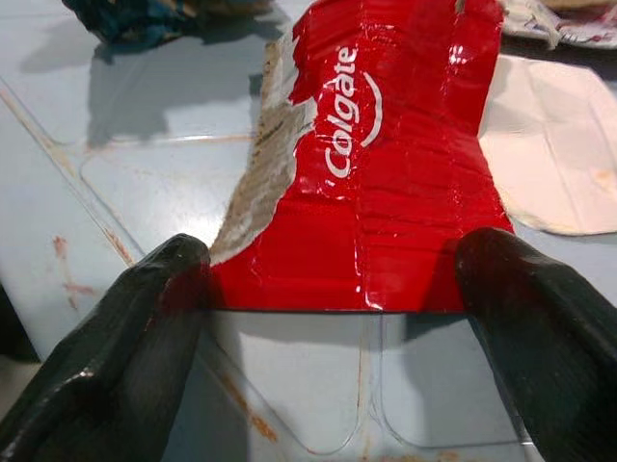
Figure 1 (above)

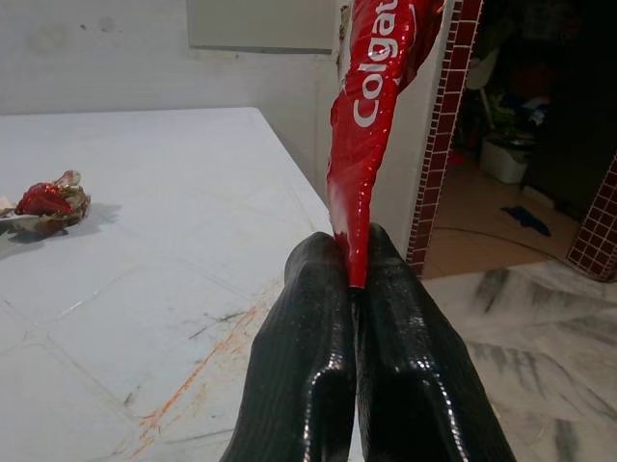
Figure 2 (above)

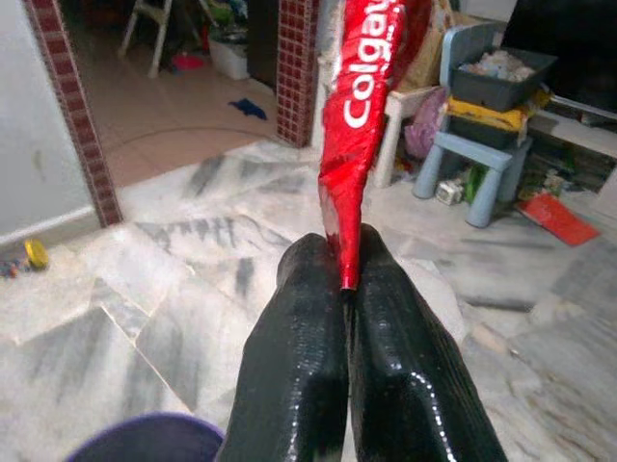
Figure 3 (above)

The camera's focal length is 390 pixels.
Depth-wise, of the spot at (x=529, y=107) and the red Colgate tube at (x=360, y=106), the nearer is the red Colgate tube at (x=360, y=106).
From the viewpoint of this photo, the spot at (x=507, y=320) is 115.2cm away.
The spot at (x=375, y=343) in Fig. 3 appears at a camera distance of 6.1cm.
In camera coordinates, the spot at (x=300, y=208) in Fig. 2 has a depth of 41.8cm.
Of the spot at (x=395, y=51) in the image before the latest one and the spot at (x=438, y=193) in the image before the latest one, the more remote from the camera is the spot at (x=438, y=193) in the image before the latest one.
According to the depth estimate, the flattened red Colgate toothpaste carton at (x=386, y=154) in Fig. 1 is 11.0cm from the camera.
